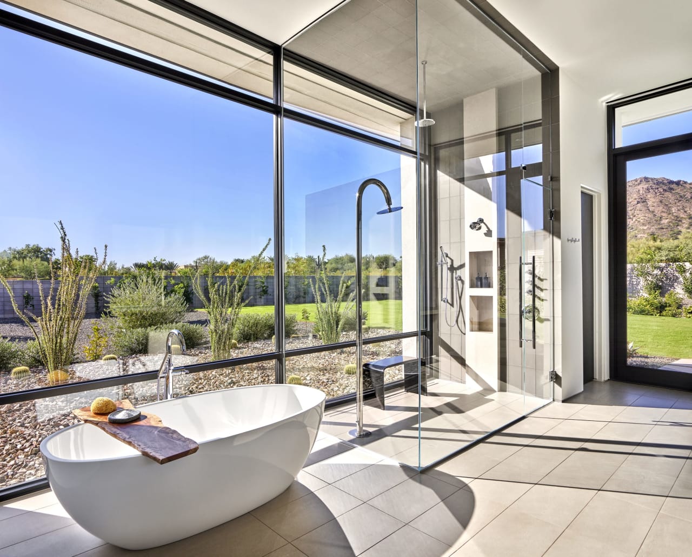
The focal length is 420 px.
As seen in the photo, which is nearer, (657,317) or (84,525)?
(84,525)

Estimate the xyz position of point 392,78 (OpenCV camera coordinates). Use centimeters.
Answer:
(32, -137, 288)

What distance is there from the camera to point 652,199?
4602 mm

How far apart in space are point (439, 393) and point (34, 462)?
8.28 feet

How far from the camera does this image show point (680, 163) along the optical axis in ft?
14.1

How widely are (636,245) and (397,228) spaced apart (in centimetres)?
345

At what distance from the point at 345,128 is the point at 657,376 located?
14.1 ft

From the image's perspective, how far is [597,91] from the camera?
15.3ft

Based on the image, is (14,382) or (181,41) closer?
(14,382)

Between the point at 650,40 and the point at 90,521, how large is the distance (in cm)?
533

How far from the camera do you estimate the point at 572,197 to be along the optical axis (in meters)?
4.41

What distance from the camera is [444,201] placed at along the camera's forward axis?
281 centimetres

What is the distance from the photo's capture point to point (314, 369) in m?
3.60

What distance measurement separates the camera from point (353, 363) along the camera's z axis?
3227 mm

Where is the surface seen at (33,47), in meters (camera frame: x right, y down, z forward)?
(-1.88, -1.39, 2.55)

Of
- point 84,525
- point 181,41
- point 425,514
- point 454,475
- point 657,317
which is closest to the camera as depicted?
point 84,525

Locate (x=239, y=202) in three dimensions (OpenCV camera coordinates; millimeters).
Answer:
(-883, -631, 3494)

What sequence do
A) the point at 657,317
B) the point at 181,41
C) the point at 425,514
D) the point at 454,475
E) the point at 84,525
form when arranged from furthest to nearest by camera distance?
the point at 657,317, the point at 181,41, the point at 454,475, the point at 425,514, the point at 84,525

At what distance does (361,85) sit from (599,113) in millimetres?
3281

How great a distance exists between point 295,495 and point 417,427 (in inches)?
33.5

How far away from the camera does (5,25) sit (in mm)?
2453

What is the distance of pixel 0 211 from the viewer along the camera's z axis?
96.2 inches

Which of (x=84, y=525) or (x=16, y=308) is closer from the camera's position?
(x=84, y=525)
